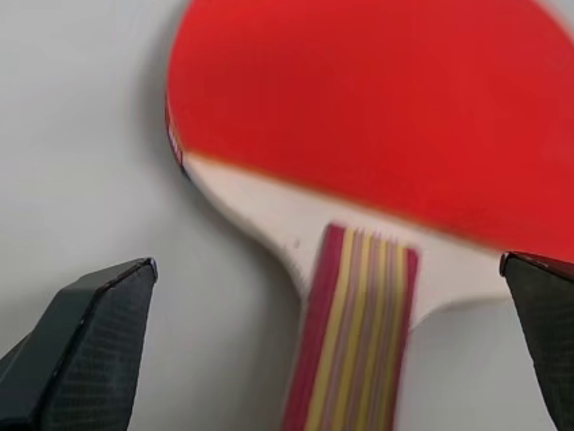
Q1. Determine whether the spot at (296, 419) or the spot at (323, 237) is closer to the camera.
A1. The spot at (296, 419).

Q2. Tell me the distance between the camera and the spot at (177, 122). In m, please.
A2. Approx. 0.151 meters.

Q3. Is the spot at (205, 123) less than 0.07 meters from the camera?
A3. Nope.

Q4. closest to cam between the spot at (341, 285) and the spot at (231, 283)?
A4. The spot at (341, 285).

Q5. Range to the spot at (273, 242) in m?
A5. Approx. 0.140 meters.

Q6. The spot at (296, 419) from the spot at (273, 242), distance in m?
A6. Approx. 0.045 meters.

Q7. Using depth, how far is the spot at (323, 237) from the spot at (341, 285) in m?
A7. Approx. 0.016 meters.

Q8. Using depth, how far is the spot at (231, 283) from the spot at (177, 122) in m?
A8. Approx. 0.050 meters.

